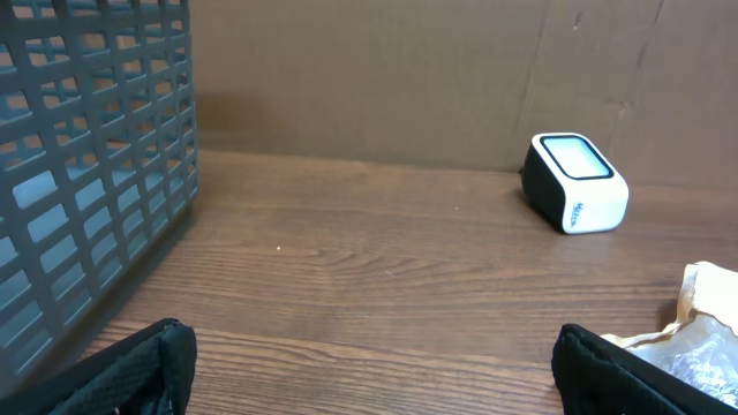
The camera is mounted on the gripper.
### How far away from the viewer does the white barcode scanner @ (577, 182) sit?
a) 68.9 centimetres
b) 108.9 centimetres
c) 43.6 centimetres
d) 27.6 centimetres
c) 43.6 centimetres

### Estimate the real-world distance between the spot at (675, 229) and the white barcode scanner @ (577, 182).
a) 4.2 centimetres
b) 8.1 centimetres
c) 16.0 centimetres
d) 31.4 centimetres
c) 16.0 centimetres

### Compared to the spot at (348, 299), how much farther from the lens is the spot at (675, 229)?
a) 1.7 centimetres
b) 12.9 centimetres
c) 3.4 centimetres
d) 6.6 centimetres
b) 12.9 centimetres

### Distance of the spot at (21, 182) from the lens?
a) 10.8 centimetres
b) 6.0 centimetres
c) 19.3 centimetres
c) 19.3 centimetres

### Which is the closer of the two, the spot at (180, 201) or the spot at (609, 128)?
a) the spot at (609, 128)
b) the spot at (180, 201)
b) the spot at (180, 201)

